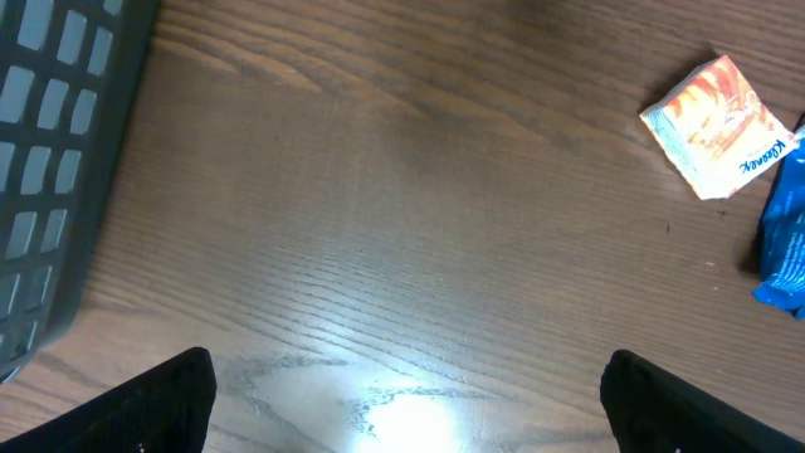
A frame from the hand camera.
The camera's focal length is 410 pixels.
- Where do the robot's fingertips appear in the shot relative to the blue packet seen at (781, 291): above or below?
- Below
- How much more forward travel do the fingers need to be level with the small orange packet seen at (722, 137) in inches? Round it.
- 7 inches
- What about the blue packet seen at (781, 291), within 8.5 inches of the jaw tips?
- No
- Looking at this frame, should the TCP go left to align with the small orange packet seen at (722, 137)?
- No
